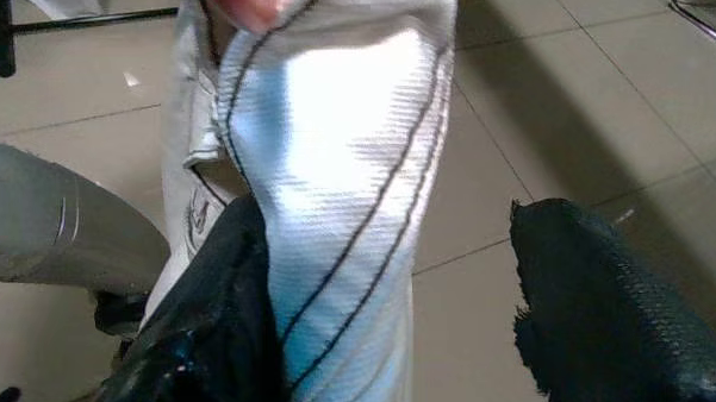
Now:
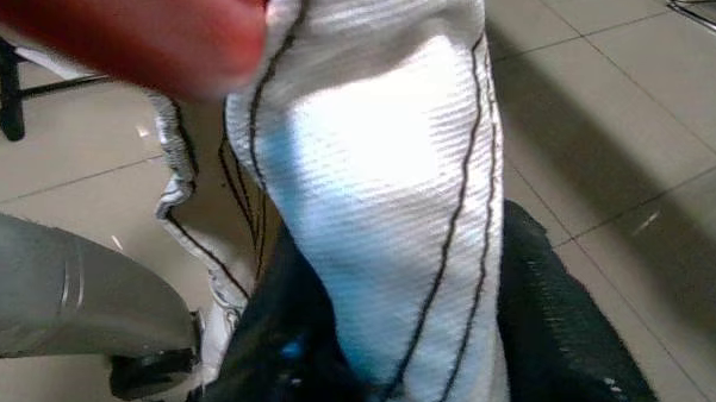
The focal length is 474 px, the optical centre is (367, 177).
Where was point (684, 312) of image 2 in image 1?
hidden
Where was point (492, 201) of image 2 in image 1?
moved
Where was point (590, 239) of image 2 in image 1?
hidden
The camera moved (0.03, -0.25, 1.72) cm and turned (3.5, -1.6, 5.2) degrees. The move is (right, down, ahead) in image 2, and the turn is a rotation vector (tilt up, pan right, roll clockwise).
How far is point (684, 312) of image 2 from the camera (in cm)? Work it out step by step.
Same point in image 1: hidden, so can't triangulate
Depth ≈ 94.3 cm
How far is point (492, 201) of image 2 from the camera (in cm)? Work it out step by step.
Same point in image 1: it moved, so can't triangulate
Depth ≈ 6.2 cm
